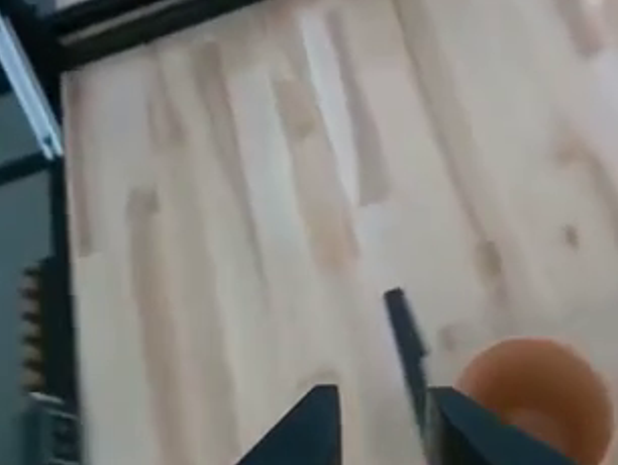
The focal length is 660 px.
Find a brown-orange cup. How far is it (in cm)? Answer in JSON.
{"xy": [530, 381], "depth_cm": 37.4}
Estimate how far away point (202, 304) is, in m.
0.599
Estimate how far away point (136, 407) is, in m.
0.578
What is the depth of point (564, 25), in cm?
61.7
